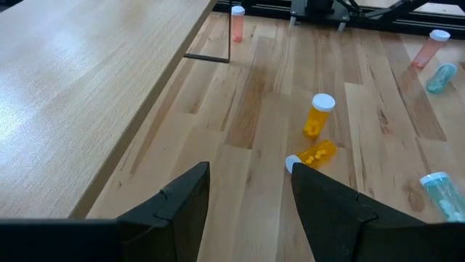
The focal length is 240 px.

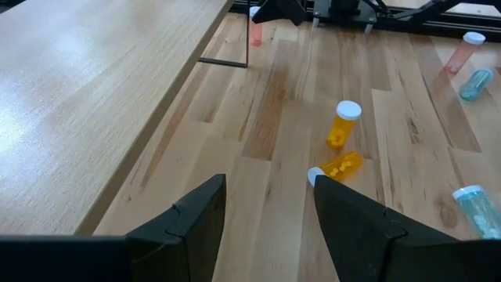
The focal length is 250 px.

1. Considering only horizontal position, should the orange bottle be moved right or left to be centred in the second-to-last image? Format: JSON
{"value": "left"}
